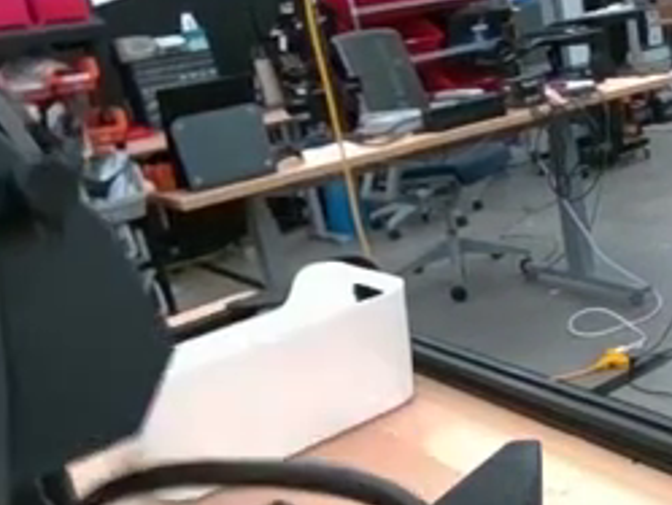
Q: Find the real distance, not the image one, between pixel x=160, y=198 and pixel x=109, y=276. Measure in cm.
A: roughly 264.3 centimetres
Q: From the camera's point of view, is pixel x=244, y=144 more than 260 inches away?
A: No
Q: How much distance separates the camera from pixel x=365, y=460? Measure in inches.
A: Somewhere near 21.2 inches.
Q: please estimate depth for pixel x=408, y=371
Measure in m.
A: Around 0.603 metres.
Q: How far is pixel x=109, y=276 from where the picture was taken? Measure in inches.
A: The camera is 8.1 inches from pixel x=109, y=276.
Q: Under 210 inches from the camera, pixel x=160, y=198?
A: Yes
